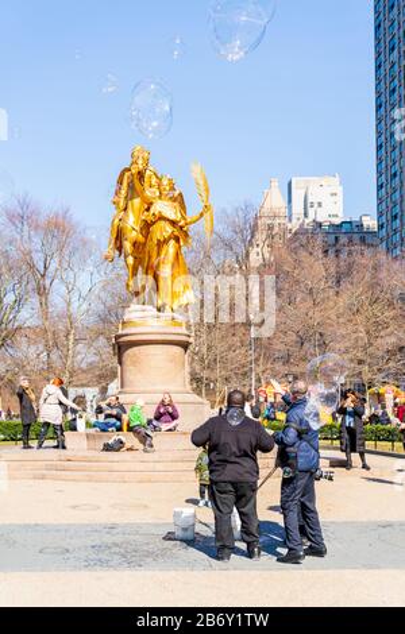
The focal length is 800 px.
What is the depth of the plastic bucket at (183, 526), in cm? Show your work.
Endpoints: (184, 507), (184, 541)
True size ≈ 40.0 cm
Size in pixels = 541 − 507 = 34 px
Distance = focal length × true size / size in pixels = 800 × 40.0 / 34 = 941.2 cm
